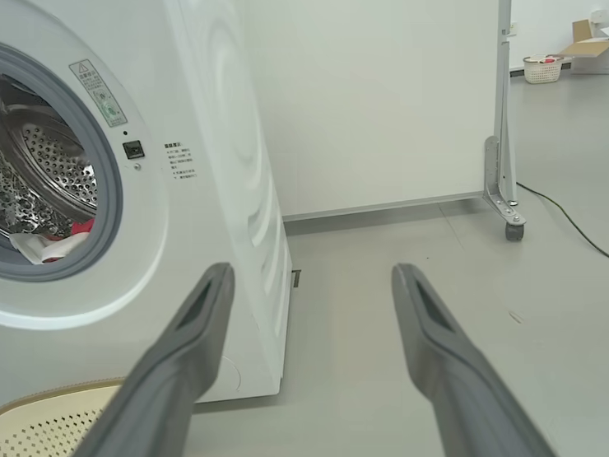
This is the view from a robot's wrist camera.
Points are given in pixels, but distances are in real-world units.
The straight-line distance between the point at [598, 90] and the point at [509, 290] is 2219 mm.
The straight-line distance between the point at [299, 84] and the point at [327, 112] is 99 mm.
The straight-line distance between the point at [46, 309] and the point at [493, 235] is 1064 mm.
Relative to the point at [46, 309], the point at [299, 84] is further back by 461 mm.
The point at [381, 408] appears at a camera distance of 658 mm.
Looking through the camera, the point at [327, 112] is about 1099 mm away.
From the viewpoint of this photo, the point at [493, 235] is 1141 mm away.
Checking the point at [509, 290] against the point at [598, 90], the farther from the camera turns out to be the point at [598, 90].
